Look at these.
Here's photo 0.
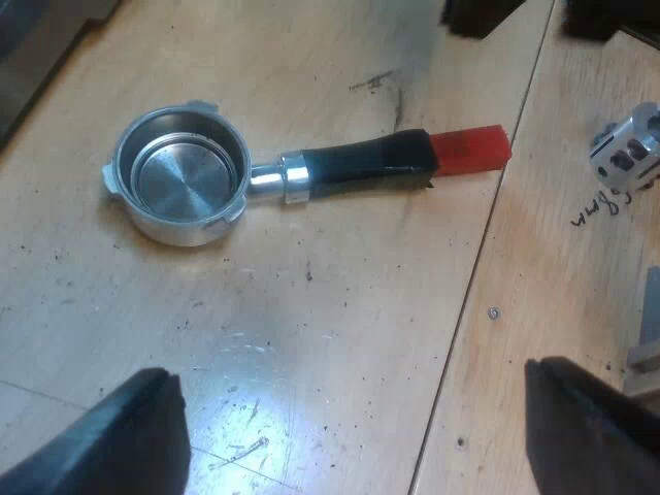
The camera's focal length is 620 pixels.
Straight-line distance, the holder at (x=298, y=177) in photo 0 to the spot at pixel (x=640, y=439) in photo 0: 245mm.
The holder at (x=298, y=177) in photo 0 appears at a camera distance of 313mm.
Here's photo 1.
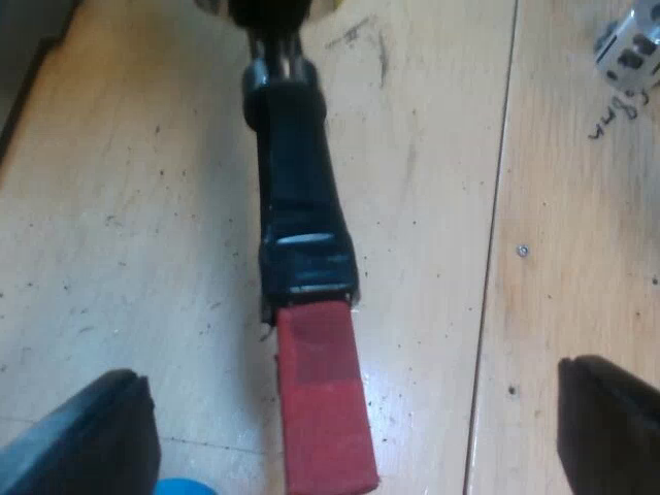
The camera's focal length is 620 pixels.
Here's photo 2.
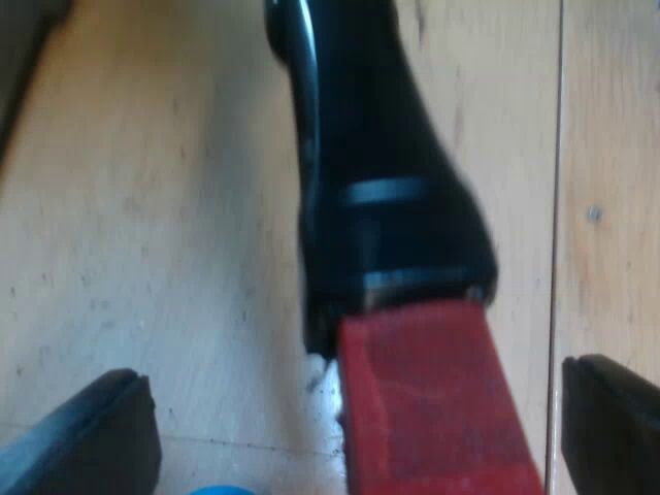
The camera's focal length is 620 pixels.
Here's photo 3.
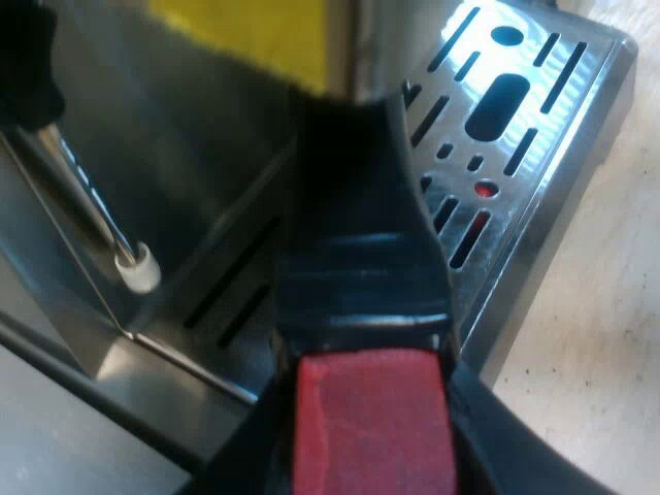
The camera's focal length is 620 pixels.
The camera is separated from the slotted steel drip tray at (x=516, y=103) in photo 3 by 326mm.
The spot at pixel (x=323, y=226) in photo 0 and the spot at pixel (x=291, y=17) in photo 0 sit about 139mm from each other.
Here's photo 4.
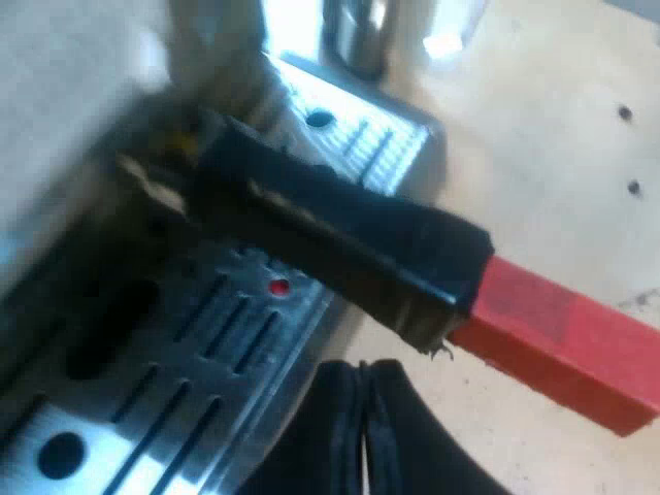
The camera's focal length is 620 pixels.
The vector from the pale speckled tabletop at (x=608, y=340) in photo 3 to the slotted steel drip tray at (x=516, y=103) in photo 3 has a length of 129mm.
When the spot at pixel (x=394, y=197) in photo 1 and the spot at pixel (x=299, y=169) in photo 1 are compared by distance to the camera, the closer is the spot at pixel (x=299, y=169) in photo 1.
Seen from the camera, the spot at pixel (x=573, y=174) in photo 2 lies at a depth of 284mm.
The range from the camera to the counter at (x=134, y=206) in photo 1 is 301mm.
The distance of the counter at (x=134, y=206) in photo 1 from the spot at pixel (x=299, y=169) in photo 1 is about 150mm.
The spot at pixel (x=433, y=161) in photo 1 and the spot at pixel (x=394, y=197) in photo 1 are 31mm apart.
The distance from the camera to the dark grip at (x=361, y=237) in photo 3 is 95mm.
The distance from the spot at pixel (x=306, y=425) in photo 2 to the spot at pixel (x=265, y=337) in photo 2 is 38mm.
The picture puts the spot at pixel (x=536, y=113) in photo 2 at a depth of 296mm.
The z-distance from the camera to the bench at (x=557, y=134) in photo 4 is 454mm.
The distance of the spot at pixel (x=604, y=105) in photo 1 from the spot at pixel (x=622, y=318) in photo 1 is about 124mm.
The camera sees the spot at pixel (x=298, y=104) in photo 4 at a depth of 343mm.
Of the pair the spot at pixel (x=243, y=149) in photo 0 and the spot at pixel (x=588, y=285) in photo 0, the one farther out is the spot at pixel (x=588, y=285) in photo 0.
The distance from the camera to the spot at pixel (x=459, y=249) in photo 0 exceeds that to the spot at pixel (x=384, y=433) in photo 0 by 50mm.
